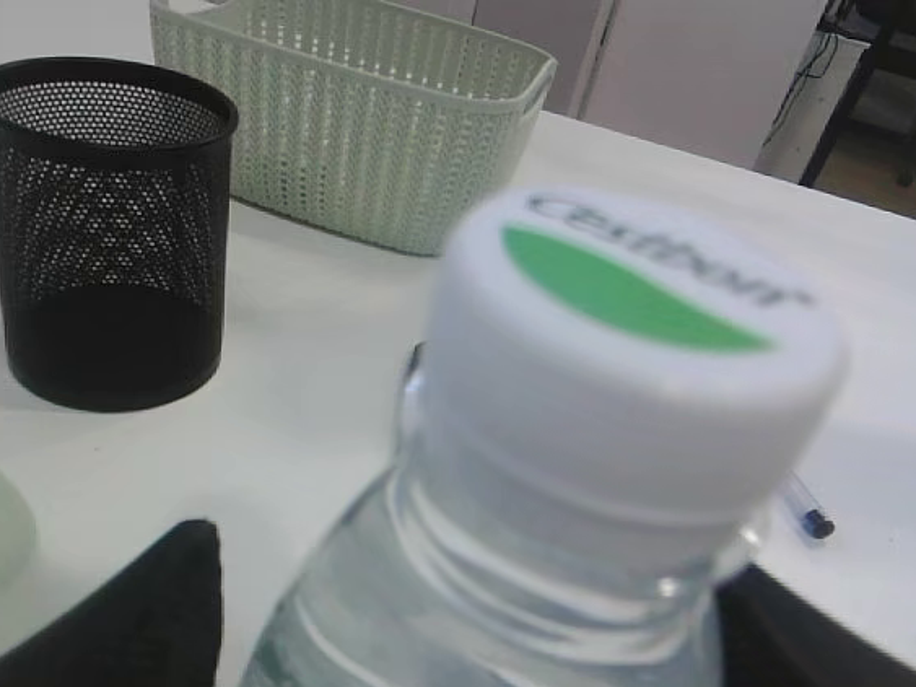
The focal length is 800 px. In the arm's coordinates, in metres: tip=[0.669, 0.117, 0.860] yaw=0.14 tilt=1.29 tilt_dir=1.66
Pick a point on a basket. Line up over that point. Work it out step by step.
Basket: at (389, 114)
Where the gripper would land: below the image
Gap right in the image ≈ -0.013 m
Gap up in the image ≈ 0.298 m
Image right, in the arm's axes = (cos(yaw), sin(yaw)) = (cos(0.14), sin(0.14)) = (0.990, 0.140)
Image up, in the arm's axes = (-sin(yaw), cos(yaw)) = (-0.140, 0.990)
Move = gap right · image right + gap up · image up = -0.013 · (0.990, 0.140) + 0.298 · (-0.140, 0.990) = (-0.055, 0.293) m
Target = tip + move = (0.669, 0.117) + (-0.055, 0.293) = (0.614, 0.410) m
Length of the move = √((-0.055)² + 0.293²) = 0.298 m
Lined up already (within 0.02 m)? 0.298 ≥ 0.02, so no
